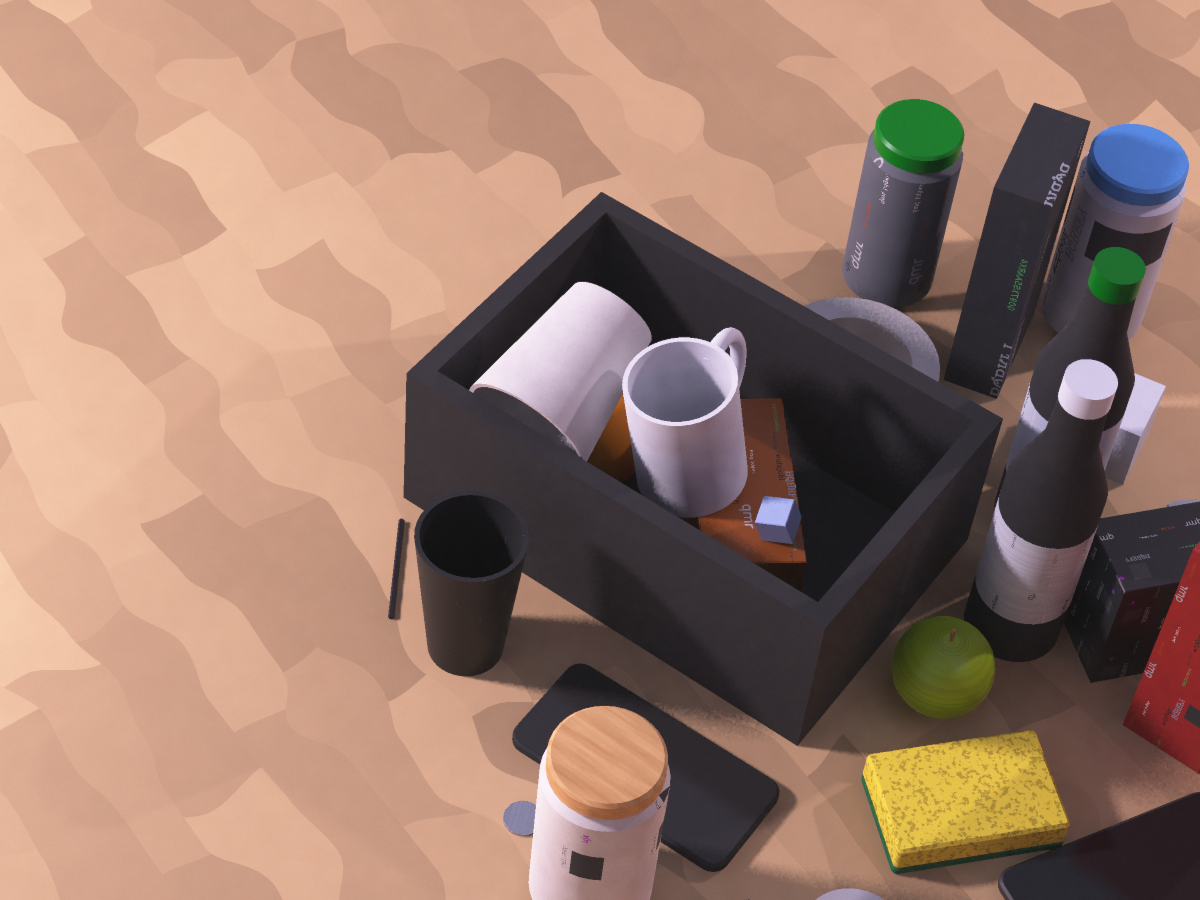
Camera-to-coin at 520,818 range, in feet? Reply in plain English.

Estimated at 5.0 ft.

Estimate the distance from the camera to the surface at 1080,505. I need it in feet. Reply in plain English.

Estimated at 5.0 ft.

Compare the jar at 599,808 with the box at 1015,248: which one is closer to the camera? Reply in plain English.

the jar

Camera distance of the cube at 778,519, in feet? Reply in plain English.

The cube at 778,519 sits about 5.1 ft away.

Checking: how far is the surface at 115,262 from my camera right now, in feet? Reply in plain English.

Approximately 5.9 ft.

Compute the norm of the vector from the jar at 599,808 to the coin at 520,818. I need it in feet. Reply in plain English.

0.5 ft or so.

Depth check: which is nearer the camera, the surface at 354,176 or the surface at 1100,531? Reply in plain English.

Looks like the surface at 1100,531.

